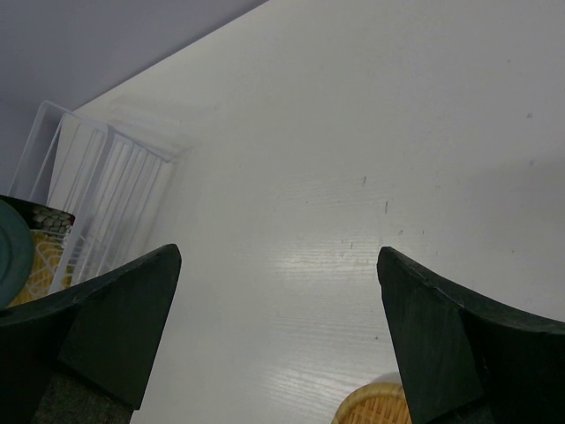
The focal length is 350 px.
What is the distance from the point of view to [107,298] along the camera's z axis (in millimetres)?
92

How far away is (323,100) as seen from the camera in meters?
0.40

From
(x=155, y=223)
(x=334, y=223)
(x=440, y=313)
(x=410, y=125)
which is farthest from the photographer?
(x=155, y=223)

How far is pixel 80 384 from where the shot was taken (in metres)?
0.08

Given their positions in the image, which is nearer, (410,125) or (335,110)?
(410,125)

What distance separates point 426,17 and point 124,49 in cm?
52.4

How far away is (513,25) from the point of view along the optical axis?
0.981 ft

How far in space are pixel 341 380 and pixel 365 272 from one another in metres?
0.10

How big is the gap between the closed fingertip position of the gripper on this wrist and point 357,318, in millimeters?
209

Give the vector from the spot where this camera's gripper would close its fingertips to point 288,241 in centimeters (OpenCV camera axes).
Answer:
(0.4, 1.7, 24.2)

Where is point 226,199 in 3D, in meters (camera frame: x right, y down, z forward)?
(-0.084, -0.015, 0.463)

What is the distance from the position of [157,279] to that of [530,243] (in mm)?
268

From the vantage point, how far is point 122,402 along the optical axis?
0.329 ft

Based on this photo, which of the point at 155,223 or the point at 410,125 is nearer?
the point at 410,125

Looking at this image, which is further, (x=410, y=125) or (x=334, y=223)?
(x=334, y=223)

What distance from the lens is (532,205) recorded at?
0.27 metres

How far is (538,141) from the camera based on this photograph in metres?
0.27

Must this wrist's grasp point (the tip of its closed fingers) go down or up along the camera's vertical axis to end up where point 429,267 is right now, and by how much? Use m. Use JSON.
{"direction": "down", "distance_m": 0.031}

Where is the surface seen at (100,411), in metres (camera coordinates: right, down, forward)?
(-0.050, 0.053, 0.090)

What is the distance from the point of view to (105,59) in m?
0.65

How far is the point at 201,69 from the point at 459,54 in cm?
39.2

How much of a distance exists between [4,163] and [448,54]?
95.8 centimetres

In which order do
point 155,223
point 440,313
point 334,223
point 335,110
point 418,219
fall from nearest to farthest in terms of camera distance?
point 440,313
point 418,219
point 334,223
point 335,110
point 155,223

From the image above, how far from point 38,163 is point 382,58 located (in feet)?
2.92

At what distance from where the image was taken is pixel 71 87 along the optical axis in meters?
0.75

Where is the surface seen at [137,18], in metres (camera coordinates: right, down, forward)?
(-0.244, -0.306, 0.549)

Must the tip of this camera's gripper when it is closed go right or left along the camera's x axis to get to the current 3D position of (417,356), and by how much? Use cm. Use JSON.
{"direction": "right", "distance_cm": 4.3}
